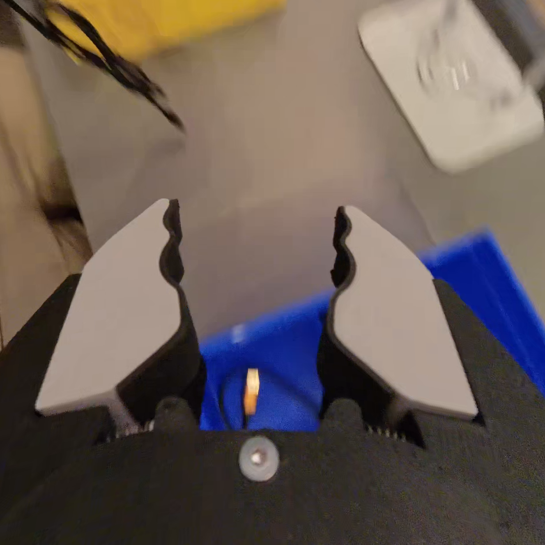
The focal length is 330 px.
Pixel (425, 96) further away than pixel (509, 397)? Answer: Yes
Depth reading at pixel (519, 353)? Answer: Around 12.0 inches
Depth of pixel (333, 534) from the viewer? Answer: Around 1.9 inches
Does pixel (294, 540) fall at a range of less than 3.2 inches from the camera? Answer: Yes
Camera-to-pixel (41, 151) range? Answer: Around 15.5 inches
Please report the distance between the lens and pixel (343, 279). Answer: Around 4.2 inches
Using depth, how far is pixel (294, 540) from pixel (343, 279)? Answer: Around 2.8 inches
